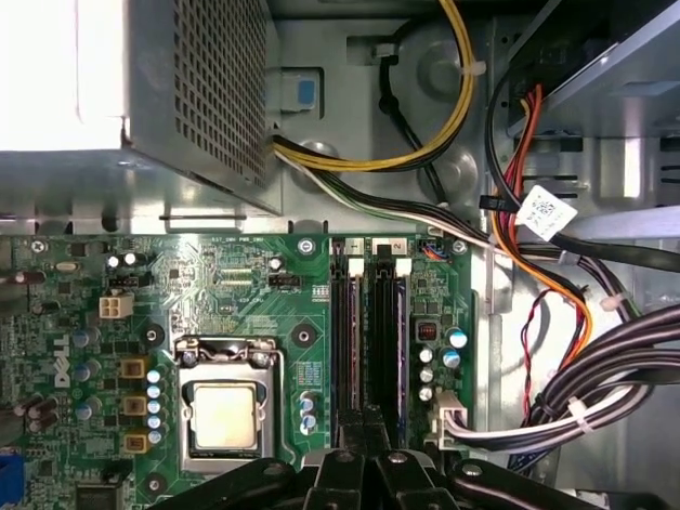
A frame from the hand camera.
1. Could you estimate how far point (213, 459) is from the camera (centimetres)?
20.4
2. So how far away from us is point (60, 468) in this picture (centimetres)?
21.0
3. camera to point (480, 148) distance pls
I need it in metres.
0.213
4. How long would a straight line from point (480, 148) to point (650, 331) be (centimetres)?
11.1
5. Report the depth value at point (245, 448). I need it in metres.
0.204
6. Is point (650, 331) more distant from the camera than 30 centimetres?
No.
